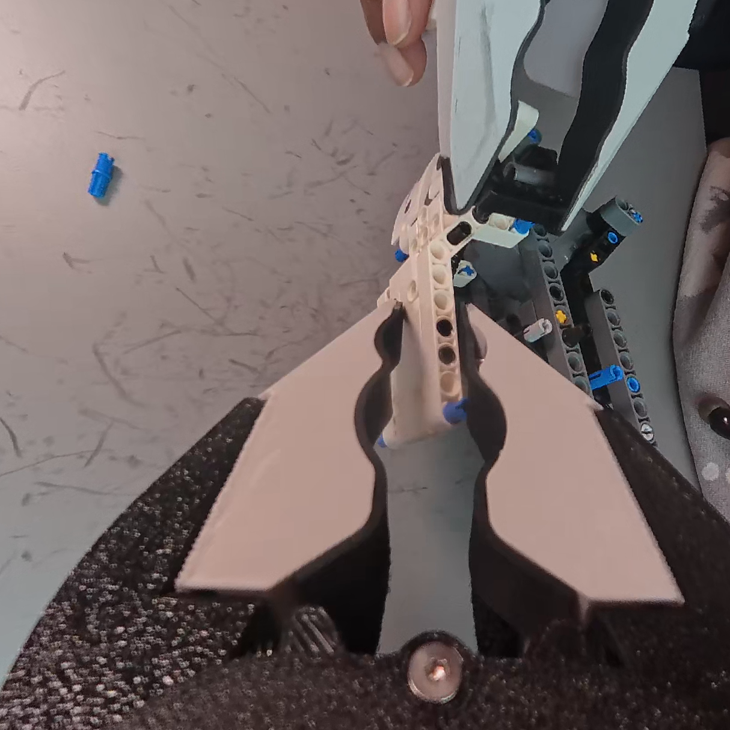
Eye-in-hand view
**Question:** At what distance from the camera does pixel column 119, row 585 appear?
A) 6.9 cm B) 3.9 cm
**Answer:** A)

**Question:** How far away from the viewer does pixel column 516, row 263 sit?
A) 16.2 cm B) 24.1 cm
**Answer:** A)

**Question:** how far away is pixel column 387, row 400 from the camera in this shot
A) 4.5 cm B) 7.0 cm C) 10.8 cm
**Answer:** C)

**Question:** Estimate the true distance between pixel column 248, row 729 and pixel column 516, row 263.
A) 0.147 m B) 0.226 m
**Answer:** A)

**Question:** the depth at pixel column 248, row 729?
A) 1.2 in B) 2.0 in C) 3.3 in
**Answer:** B)

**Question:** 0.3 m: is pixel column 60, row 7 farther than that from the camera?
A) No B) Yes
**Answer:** A)

